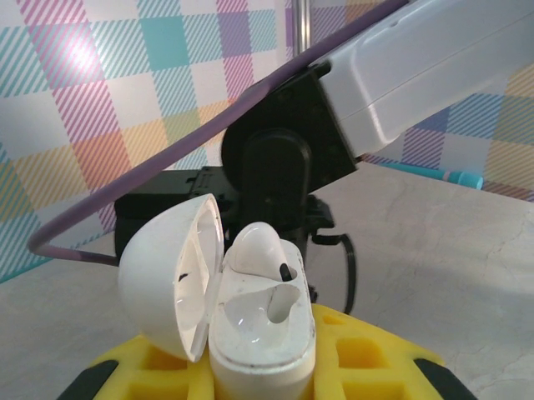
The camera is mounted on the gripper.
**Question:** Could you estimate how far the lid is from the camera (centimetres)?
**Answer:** 5.8

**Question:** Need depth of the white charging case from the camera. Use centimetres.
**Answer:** 6.3

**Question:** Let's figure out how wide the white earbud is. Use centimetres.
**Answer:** 1.3

